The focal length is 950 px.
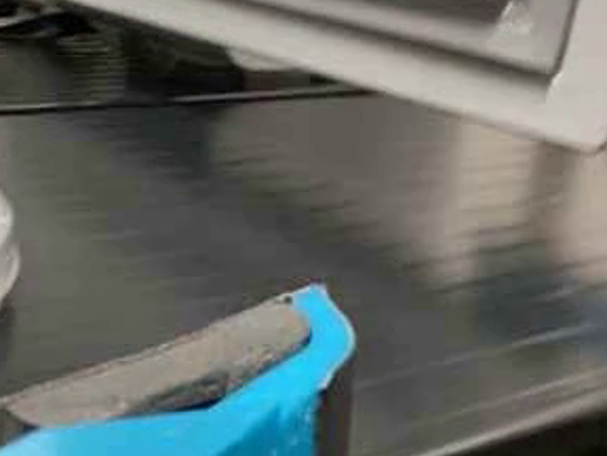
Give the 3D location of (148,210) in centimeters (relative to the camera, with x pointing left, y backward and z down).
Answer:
(5.0, -30.1, -0.6)

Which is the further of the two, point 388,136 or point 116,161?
point 388,136

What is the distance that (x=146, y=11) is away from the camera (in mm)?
401

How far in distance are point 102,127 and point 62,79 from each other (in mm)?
83

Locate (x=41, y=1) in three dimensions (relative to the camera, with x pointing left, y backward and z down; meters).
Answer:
(0.147, -0.519, -0.128)

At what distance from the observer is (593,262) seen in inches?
12.06

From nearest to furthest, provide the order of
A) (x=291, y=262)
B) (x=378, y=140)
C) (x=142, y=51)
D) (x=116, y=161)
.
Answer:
(x=291, y=262), (x=116, y=161), (x=378, y=140), (x=142, y=51)

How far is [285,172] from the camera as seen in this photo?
35.4 centimetres

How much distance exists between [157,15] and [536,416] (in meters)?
0.251

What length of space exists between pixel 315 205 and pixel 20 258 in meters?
0.108

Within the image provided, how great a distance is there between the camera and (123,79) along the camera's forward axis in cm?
45.9

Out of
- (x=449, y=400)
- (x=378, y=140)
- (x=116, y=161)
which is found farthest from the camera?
(x=378, y=140)

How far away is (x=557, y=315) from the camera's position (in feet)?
0.875

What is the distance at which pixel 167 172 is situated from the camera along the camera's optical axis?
0.338 meters

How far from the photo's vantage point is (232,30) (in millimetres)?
366

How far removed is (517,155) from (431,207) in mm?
93

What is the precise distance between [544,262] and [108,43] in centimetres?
32.8

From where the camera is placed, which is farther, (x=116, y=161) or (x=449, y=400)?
(x=116, y=161)

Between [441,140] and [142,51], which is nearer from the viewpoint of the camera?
[441,140]

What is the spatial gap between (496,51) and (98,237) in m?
0.131

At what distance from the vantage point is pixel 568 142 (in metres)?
0.284

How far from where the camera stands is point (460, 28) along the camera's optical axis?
29.8 cm

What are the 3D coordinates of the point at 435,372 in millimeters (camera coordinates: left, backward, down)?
(-30, -227, 34)
